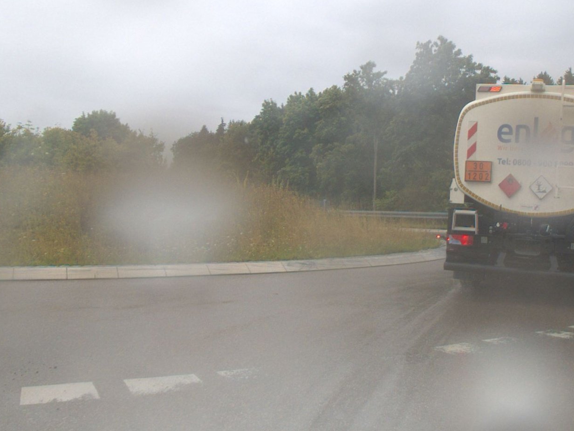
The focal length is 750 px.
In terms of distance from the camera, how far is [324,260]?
15.4 m

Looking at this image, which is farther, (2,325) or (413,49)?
(2,325)

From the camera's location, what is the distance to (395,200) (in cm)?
1101

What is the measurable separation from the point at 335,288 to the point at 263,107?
3.86 m

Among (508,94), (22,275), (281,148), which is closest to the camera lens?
(508,94)

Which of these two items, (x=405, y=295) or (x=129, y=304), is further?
(x=129, y=304)

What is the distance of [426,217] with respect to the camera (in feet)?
36.1

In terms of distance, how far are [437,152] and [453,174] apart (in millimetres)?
387

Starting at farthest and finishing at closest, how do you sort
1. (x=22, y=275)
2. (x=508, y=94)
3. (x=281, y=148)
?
(x=281, y=148), (x=22, y=275), (x=508, y=94)

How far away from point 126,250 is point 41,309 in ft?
6.20

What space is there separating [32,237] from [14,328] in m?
1.64

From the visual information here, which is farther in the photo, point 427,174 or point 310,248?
point 310,248

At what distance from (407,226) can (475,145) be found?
5.00 ft

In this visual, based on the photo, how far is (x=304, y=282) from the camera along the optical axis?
1554 centimetres

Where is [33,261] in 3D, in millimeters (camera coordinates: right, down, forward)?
(-4484, 776, 13796)

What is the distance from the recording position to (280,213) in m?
15.7

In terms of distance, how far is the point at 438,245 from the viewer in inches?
430

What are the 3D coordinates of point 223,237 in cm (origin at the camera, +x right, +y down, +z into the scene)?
(-128, 43, 1559)

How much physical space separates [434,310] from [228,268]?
5983 millimetres

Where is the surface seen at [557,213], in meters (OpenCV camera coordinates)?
(3.83, -0.02, 10.40)

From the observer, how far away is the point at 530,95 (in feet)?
34.5

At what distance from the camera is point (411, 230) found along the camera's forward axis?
11066 mm

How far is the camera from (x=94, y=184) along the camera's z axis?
49.7ft
